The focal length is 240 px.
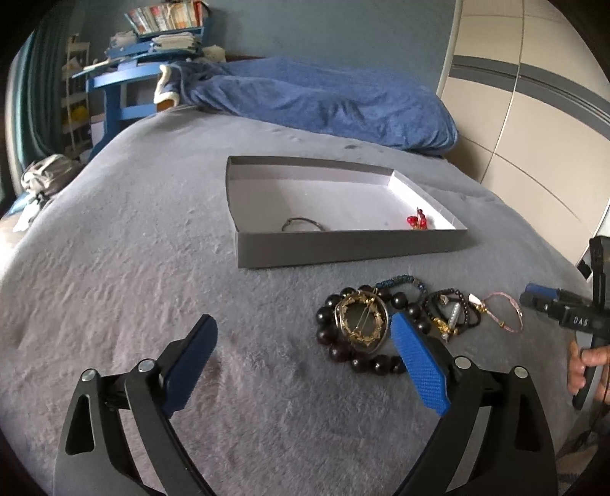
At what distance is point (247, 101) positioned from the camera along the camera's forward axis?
30.86 inches

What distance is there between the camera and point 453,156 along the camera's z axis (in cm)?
148.1

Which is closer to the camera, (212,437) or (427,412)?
(212,437)

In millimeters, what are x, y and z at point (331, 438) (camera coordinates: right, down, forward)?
(15, 101, 97)

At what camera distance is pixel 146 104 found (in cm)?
112.7

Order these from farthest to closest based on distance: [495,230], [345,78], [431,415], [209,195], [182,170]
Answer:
[345,78] → [495,230] → [182,170] → [209,195] → [431,415]

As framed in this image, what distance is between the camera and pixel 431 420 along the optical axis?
0.350 feet

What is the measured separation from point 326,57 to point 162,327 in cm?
188.7

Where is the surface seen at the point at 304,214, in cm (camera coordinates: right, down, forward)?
(-0.1, -4.3, 27.2)

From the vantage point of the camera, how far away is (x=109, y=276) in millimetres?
146

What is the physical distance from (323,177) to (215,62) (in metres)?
1.473

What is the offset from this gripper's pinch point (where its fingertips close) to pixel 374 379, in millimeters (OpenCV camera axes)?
(45, 47, 0)

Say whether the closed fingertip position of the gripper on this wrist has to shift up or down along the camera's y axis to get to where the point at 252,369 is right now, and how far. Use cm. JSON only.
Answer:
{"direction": "down", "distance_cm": 3.4}

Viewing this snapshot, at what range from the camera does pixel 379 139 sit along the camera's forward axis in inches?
35.02

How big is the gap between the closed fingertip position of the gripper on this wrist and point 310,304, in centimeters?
4.3

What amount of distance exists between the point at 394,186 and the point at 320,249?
0.903ft

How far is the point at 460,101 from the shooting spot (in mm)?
1286

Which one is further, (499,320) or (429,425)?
(499,320)

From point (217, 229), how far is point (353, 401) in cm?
19.2

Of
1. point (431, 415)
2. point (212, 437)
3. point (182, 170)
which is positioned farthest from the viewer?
point (182, 170)

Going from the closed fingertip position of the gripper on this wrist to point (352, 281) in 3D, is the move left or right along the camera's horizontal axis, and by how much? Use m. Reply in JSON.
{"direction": "right", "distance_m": 0.042}

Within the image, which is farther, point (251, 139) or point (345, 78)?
point (345, 78)

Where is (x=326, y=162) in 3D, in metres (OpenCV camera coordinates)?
(0.033, -0.140, 0.347)

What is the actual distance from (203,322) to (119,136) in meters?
0.582

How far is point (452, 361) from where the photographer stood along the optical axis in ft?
0.219

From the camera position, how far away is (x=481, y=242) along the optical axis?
32.9cm

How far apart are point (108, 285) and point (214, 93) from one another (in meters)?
0.909
